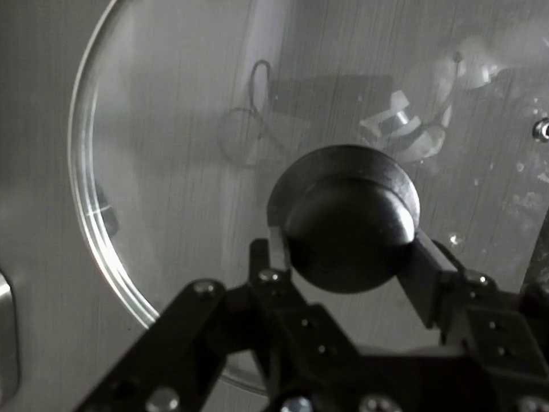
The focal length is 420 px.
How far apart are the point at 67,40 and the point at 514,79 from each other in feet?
1.016

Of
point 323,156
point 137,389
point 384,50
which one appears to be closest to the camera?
point 137,389

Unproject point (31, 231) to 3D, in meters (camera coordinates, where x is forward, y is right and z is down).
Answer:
(0.340, -0.199, 0.021)

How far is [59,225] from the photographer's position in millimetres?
336

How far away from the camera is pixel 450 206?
30.1 cm

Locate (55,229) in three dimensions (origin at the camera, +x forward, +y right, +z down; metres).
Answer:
(0.338, -0.178, 0.019)

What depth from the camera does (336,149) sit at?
0.167 meters

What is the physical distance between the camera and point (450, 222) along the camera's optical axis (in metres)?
0.303

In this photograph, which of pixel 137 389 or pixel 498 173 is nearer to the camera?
pixel 137 389

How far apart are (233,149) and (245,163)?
0.044 ft

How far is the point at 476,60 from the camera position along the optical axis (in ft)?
0.912

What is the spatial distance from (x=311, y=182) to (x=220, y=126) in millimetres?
160

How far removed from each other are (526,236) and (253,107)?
213 mm

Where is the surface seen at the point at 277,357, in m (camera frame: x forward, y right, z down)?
(0.104, 0.001, 0.038)

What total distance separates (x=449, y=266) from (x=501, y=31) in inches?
8.24

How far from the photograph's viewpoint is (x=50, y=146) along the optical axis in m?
0.321

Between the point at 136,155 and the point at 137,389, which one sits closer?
the point at 137,389

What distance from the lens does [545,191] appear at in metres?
0.291

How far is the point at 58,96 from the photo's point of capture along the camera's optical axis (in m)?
0.311

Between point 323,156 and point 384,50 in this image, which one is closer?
point 323,156

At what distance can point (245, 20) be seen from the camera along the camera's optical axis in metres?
0.285

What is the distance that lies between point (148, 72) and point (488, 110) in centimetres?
23.4

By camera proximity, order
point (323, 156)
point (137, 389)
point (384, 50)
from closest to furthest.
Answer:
1. point (137, 389)
2. point (323, 156)
3. point (384, 50)
